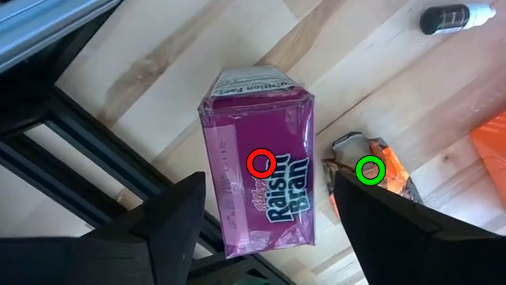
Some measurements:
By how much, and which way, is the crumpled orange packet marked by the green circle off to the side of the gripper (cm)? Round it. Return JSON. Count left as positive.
{"left_cm": -8}

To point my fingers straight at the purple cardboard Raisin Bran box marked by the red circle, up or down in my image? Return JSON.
{"value": "up"}

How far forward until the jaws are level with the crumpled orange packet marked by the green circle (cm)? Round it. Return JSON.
{"value_cm": 9}

